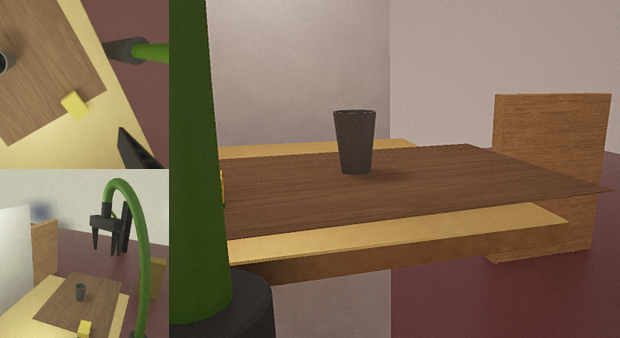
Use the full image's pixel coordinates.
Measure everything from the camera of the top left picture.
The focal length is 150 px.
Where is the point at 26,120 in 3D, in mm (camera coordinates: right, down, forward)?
(-208, 128, 528)

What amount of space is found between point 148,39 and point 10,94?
1.319 meters

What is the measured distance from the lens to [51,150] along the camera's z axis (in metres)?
0.567

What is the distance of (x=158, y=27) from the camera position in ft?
4.614

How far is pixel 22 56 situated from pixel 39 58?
0.056 meters

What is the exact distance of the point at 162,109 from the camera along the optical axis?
63.13 inches

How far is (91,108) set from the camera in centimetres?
54.5

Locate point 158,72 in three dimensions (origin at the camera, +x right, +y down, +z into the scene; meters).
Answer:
(0.707, -0.114, 1.507)

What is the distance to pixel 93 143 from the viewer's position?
578 millimetres

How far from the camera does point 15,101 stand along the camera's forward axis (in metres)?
0.507

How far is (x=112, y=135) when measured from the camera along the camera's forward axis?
57.9 cm

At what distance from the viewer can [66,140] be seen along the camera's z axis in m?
0.564

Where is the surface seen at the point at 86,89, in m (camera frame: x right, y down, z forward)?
(0.005, 0.016, 0.525)

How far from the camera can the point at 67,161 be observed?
1.918 ft
